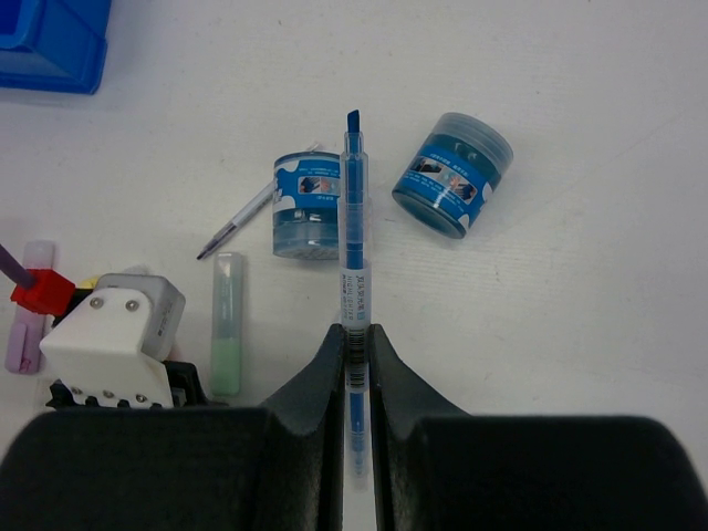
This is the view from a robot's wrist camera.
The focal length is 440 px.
[INFO] Euclidean distance the spot at [482, 501] to the spot at [553, 176] (m): 0.36
[INFO] farther of the spot at [464, 291] and the spot at [27, 89]: spot at [27, 89]
[INFO] the spot at [553, 176] observed depth (m): 0.35
